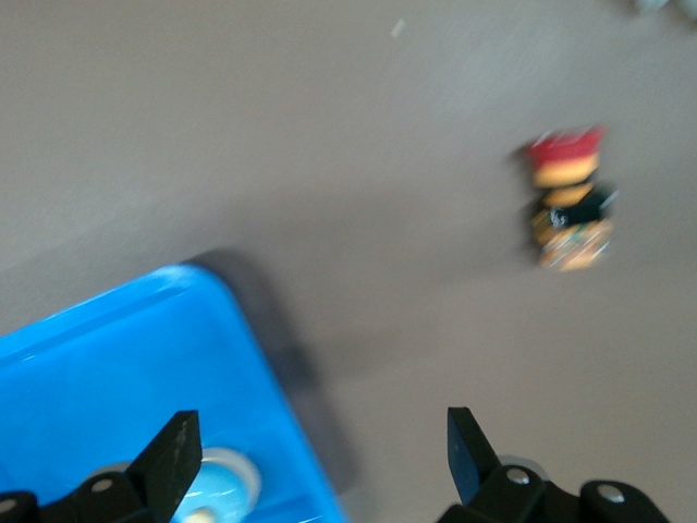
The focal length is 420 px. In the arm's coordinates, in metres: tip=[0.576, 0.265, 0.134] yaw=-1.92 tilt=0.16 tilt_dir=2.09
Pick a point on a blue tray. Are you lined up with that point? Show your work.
Blue tray: at (95, 375)
Going straight down, the gripper lands at: (354, 300)
Error right in the image ≈ -0.204 m
Error up in the image ≈ -0.065 m
Image right, in the arm's axes = (cos(yaw), sin(yaw)) = (cos(-1.92), sin(-1.92)) = (-0.342, -0.940)
Image up, in the arm's axes = (-sin(yaw), cos(yaw)) = (0.940, -0.342)
Move = error right · image right + error up · image up = -0.204 · (-0.342, -0.940) + (-0.065) · (0.940, -0.342) = (0.009, 0.214) m
Goal = tip + move = (0.576, 0.265) + (0.009, 0.214) = (0.585, 0.479) m
Length of the move = √(0.009² + 0.214²) = 0.214 m
Lined up (within 0.02 m)? 0.214 ≥ 0.02, so no
